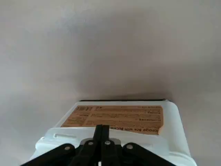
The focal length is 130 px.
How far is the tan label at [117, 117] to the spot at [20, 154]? Approx. 56 cm.
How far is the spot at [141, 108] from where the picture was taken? Approx. 22 cm.
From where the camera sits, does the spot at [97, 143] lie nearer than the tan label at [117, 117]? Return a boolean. True
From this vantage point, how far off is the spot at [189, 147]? Approx. 27 cm.
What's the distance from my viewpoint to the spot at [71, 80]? Approx. 27 cm.
